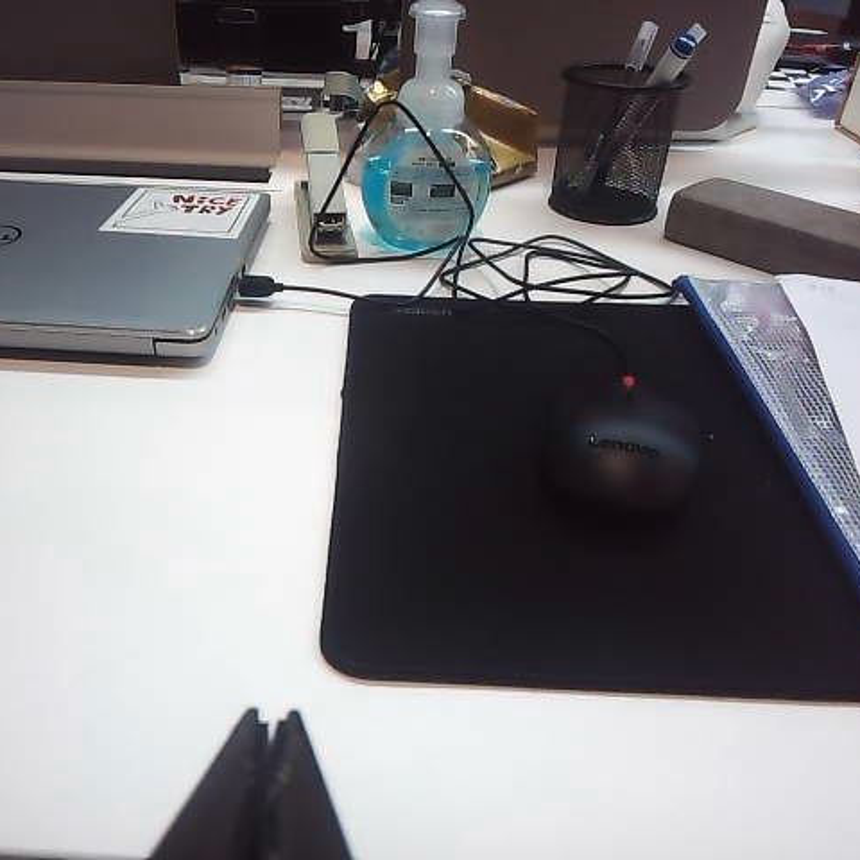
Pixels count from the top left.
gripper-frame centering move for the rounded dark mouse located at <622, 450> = 4.4 inches right, then 3.7 inches down
